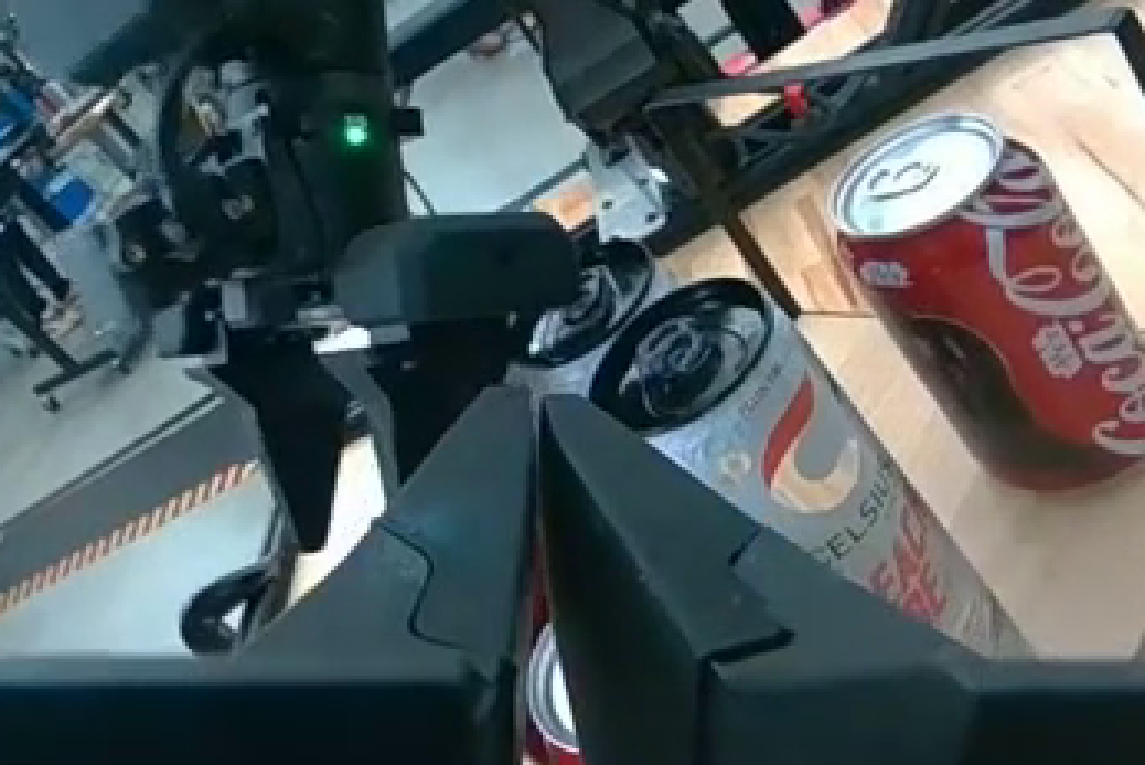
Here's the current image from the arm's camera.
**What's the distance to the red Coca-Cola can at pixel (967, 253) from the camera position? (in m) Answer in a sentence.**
Looking through the camera, the red Coca-Cola can at pixel (967, 253) is about 0.308 metres away.

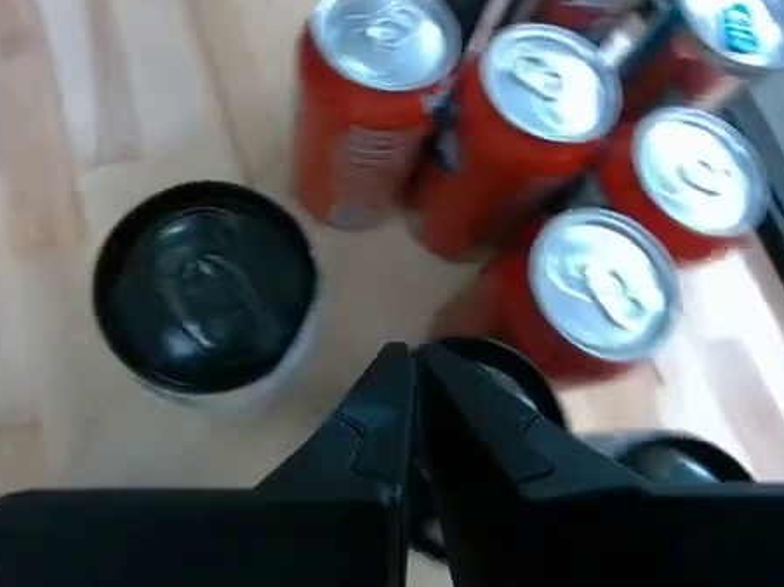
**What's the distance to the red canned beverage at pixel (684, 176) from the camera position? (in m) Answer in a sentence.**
Looking through the camera, the red canned beverage at pixel (684, 176) is about 0.215 metres away.

